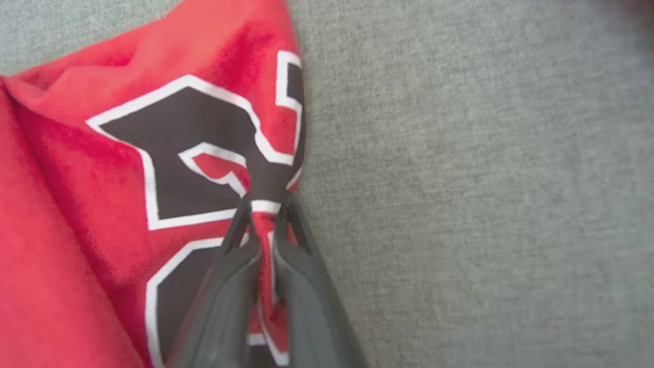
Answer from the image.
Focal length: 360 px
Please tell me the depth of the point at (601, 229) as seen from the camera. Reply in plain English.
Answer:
In camera coordinates, the point at (601, 229) has a depth of 10 cm.
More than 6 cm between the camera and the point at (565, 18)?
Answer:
Yes.
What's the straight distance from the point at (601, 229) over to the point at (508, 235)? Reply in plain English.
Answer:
The distance of the point at (601, 229) from the point at (508, 235) is about 2 cm.
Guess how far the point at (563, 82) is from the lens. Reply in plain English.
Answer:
Seen from the camera, the point at (563, 82) lies at a depth of 10 cm.
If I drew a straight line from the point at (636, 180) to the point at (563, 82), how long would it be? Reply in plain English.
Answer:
The point at (636, 180) and the point at (563, 82) are 3 cm apart.
